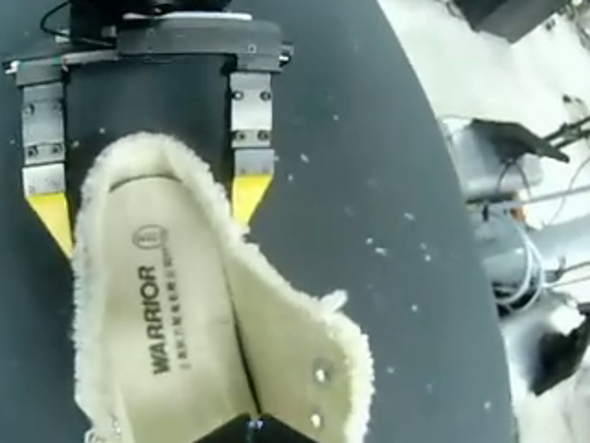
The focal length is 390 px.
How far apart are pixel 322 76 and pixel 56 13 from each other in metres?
0.207

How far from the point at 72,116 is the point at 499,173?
3.406 feet

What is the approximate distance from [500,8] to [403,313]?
2130mm

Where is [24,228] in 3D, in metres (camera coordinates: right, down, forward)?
(-0.146, -0.002, 0.175)

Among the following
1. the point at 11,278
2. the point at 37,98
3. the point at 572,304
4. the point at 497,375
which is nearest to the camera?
the point at 37,98

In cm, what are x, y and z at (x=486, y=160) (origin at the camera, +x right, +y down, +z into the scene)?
(51.8, -18.0, 96.2)

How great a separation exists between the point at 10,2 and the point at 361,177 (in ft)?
1.009

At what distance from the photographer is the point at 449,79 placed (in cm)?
154.4

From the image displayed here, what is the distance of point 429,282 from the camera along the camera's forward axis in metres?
0.255

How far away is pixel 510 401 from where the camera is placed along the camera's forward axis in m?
0.257

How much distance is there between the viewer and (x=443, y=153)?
29.8 centimetres

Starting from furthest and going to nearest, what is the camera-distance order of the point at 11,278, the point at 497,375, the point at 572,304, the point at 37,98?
the point at 572,304, the point at 497,375, the point at 11,278, the point at 37,98

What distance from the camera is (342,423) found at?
115 mm

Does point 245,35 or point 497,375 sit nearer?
point 245,35

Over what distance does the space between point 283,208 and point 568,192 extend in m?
0.765

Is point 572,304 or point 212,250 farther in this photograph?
point 572,304

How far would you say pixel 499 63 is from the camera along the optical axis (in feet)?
5.937

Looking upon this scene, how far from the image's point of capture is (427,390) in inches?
9.11

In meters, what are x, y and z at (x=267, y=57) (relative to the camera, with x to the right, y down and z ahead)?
(-0.011, -0.078, 0.171)

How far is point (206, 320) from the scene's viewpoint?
173 mm

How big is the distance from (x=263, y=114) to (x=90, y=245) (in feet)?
0.331

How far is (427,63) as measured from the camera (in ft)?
4.987
